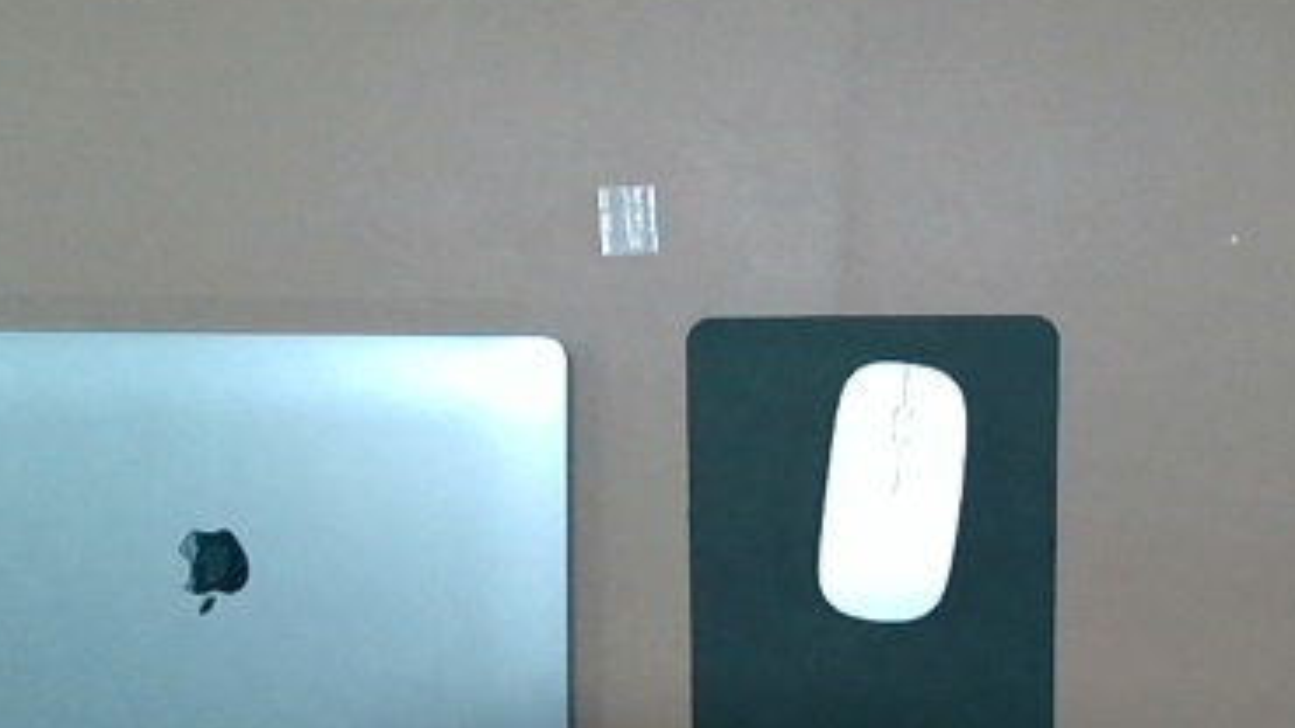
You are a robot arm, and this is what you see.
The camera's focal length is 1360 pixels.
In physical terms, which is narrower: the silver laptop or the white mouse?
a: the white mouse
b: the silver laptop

a

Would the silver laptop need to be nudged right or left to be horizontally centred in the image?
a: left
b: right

b

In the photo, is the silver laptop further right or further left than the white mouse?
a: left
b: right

a

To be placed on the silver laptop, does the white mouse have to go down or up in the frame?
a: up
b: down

b

